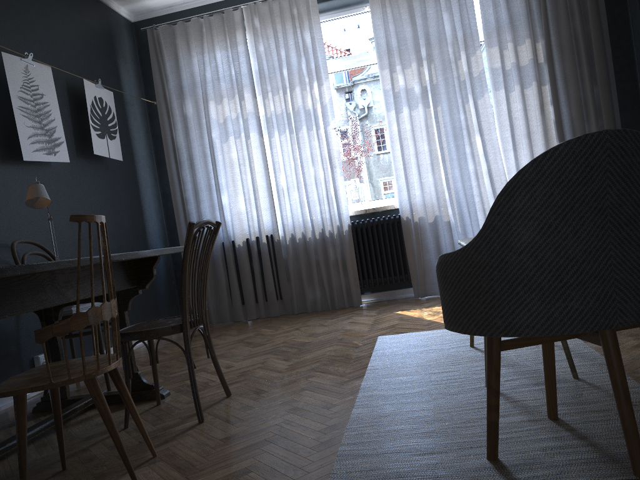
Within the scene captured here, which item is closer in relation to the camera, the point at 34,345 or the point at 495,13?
the point at 34,345

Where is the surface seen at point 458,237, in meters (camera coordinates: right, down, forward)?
(1.16, -0.09, 4.64)

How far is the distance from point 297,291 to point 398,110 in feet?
5.88

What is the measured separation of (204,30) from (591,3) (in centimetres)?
326

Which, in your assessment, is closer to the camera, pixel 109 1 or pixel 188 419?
pixel 188 419

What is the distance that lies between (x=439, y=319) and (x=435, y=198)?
1371 mm

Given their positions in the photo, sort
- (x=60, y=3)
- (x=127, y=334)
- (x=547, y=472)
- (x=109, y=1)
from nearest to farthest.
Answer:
(x=547, y=472) → (x=127, y=334) → (x=60, y=3) → (x=109, y=1)

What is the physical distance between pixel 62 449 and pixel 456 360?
5.46 feet

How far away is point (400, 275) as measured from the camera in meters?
4.86

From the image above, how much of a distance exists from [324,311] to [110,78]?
2.72 m

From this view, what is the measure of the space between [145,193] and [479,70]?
3.10 metres

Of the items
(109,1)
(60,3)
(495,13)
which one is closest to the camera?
(60,3)

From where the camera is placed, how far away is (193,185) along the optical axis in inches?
199

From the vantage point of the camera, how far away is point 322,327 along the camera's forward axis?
4.05 meters

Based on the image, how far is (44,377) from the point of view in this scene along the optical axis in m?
1.69

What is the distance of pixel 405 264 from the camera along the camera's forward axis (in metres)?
4.80

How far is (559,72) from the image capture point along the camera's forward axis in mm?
4471

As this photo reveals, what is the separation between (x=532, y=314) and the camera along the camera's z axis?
1.33 m

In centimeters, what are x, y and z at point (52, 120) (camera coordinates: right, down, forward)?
(-179, -86, 372)

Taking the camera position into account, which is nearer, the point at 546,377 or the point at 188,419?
the point at 546,377

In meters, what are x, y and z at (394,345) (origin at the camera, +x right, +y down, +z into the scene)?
(0.41, 0.54, 3.06)

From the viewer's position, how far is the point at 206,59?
5030 millimetres

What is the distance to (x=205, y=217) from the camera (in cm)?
511
